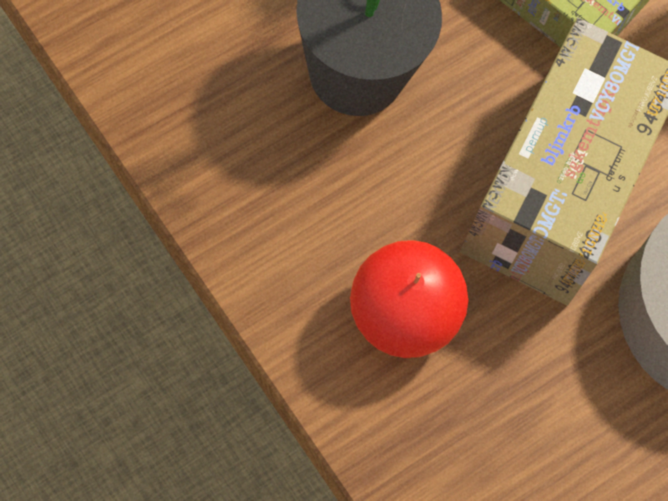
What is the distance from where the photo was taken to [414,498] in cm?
87.2

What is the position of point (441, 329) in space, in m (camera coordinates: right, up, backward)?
(0.058, -0.042, -0.857)

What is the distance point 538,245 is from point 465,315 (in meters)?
0.06

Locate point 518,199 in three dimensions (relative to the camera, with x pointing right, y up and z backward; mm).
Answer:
(100, 28, -860)

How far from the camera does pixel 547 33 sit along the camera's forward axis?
97.5 centimetres

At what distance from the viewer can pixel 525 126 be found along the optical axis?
2.871 ft

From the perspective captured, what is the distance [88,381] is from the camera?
154.3 cm

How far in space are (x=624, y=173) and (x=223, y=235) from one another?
0.23 metres

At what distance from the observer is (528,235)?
0.86m

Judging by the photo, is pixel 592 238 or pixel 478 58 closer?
pixel 592 238

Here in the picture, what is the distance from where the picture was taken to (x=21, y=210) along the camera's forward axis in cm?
159.8

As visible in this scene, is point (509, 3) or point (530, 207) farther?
point (509, 3)

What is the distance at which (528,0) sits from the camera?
961 millimetres

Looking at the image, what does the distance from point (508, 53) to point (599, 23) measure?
6.0 cm

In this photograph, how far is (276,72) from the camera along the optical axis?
95.5cm

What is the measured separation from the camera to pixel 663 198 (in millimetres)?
948

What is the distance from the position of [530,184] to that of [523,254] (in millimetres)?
43

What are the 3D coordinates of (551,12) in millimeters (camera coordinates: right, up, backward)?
(130, 143, -953)

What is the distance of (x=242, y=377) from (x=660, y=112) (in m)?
0.75

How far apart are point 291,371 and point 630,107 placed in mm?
239
